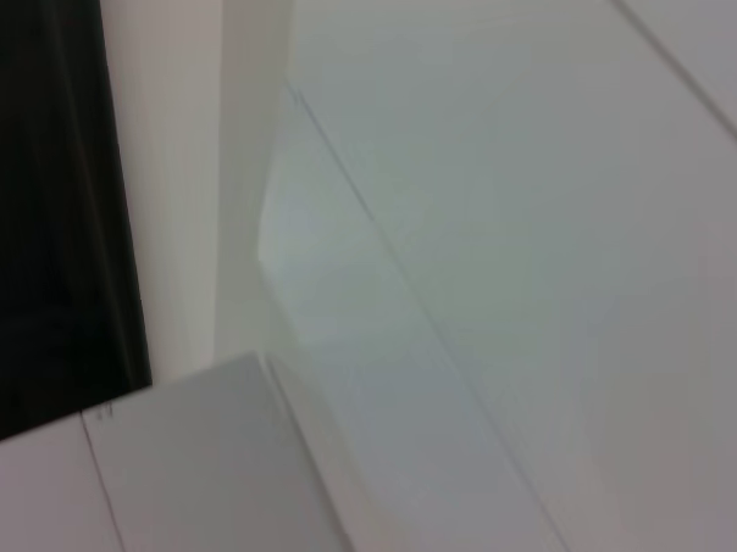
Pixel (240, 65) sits 100.7 cm from the camera.
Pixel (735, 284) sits 38.6 cm from the camera.
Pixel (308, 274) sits 96.2 cm from the camera.
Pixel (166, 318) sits 226.8 cm from the camera.
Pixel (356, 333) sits 86.9 cm from the camera.
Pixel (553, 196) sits 48.9 cm from the camera.
